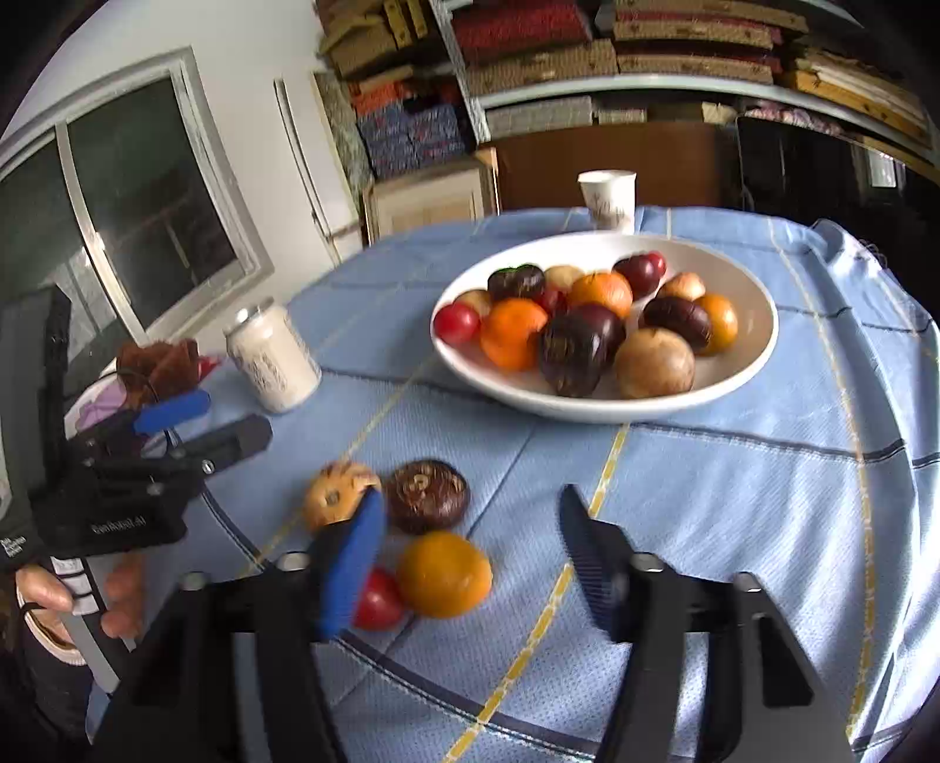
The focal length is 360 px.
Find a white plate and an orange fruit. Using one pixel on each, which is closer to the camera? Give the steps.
White plate: at (595, 250), depth ≈ 32.4 cm
Orange fruit: at (510, 329), depth ≈ 21.3 cm
Compare the depths: 21.3 < 32.4
Closer to the camera: orange fruit
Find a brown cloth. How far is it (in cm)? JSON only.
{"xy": [171, 367], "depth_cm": 55.9}
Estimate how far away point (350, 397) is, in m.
0.28
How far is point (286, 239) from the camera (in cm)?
123.8
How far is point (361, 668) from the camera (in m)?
0.12
